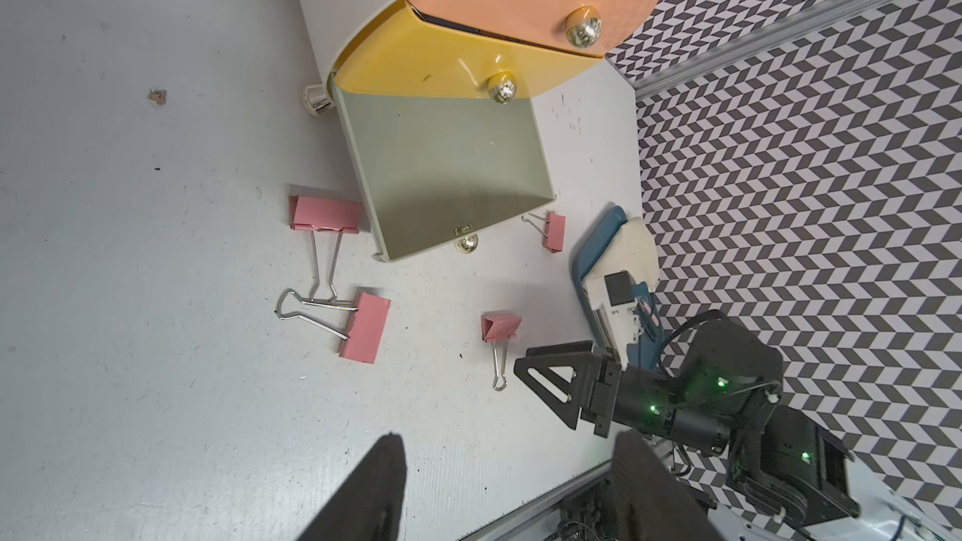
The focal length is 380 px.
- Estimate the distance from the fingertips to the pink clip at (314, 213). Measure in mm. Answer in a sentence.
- The straight-line distance between the gripper tips and the pink clip at (314, 213) is 258 mm.
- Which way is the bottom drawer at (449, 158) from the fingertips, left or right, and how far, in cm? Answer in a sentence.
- Relative to the jaws, the side-to-side position of the bottom drawer at (449, 158) is 3.8 cm left.
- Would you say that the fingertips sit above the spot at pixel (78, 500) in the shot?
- Yes.
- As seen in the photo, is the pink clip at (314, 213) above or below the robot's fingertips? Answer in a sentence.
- In the photo, the pink clip at (314, 213) is above the robot's fingertips.
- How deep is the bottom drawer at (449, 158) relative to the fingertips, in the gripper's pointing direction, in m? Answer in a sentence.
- Along the tool axis, the bottom drawer at (449, 158) sits beyond the tool tip by 0.300 m.
